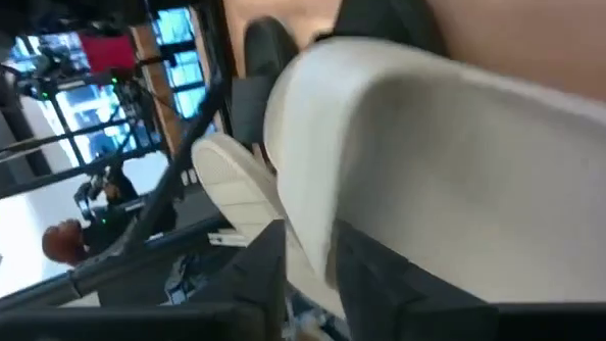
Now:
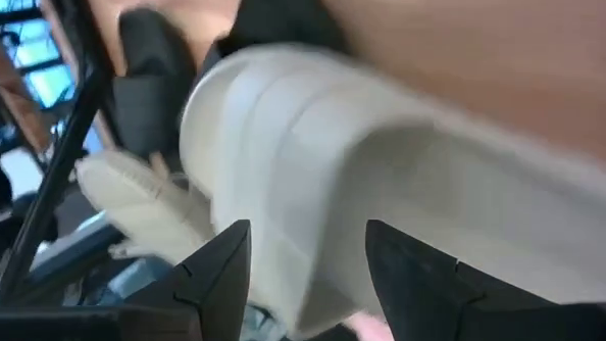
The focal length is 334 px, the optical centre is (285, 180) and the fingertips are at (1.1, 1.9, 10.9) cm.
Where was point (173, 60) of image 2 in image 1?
[282, 61]
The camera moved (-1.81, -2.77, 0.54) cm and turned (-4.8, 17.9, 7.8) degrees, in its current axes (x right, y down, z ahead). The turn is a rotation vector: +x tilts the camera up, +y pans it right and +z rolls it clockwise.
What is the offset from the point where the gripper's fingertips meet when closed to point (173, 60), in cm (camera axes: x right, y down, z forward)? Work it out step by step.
In image 1: (282, 61)
Lens distortion: small
Without the rotation = (282, 61) rotated by (4.8, -17.9, -7.8) degrees = (152, 29)
Disparity in y = 29 - 60 = -31 px
Pixels from centre = 29 - 180 = -151 px
Depth = (focal length · move down - pixels from centre · move ahead) / disparity = (334 · (-2.77) - (-151) · 0.54) / (-31) = (-925.18 - (-81.54)) / (-31) = -843.64 / (-31) = 27.2 cm
Right of the camera = (x - centre x) · depth / focal length = (173 - 285) · 27.2 / 334 = -9.1 cm
Down from the camera = (y - centre y) · depth / focal length = (60 - 180) · 27.2 / 334 = -9.8 cm
Offset = (right, down, depth) - fingertips = (-9.1, -9.8, 27.2) - (1.1, 1.9, 10.9) = (-10.2, -11.7, 16.3) cm
Is that point where the fingertips would close? no
